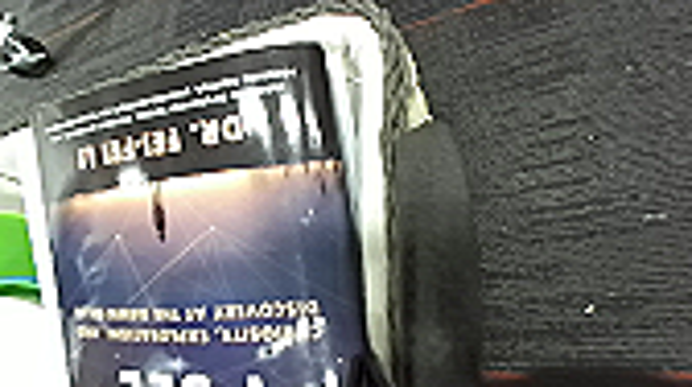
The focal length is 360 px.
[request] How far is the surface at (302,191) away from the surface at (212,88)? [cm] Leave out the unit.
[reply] 5
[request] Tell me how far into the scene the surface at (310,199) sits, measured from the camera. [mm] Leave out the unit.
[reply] 135
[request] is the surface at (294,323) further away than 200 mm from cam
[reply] No
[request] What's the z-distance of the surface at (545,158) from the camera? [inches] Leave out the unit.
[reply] 11
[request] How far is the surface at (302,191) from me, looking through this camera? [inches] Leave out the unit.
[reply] 5
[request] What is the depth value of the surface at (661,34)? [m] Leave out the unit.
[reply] 0.27
